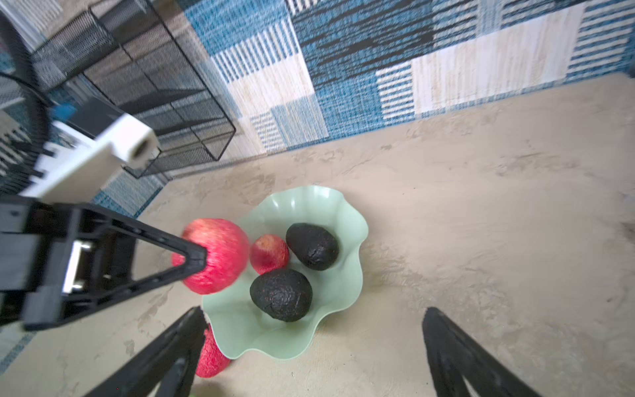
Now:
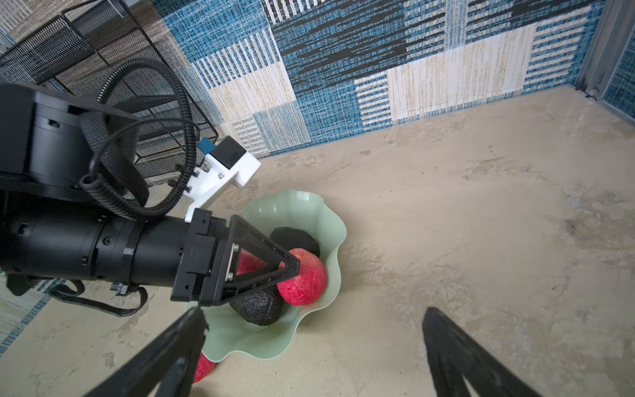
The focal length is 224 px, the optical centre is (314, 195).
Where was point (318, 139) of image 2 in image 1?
[336, 133]
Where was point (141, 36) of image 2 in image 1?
[163, 30]
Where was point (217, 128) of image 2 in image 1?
[235, 123]
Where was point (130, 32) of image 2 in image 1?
[152, 27]
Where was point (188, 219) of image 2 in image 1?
moved
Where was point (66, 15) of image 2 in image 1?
[93, 10]
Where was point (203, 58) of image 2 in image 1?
[222, 51]
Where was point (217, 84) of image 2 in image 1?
[236, 78]
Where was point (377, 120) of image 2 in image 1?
[399, 114]
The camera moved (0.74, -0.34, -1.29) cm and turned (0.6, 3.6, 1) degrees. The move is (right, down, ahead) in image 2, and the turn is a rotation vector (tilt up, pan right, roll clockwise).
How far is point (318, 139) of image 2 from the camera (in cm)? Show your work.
Match in image 1: (336, 133)
Lens distortion: small
Without the rotation = (336, 133) rotated by (-0.6, -3.6, -1) degrees = (321, 136)
Shift in x = 321 − 318 = 3 px, too small to triangulate
Estimated depth ≈ 60.2 cm
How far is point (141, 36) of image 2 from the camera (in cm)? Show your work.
Match in image 1: (163, 30)
Lens distortion: small, but non-square pixels can throw off triangulation
Estimated depth ≈ 47.1 cm
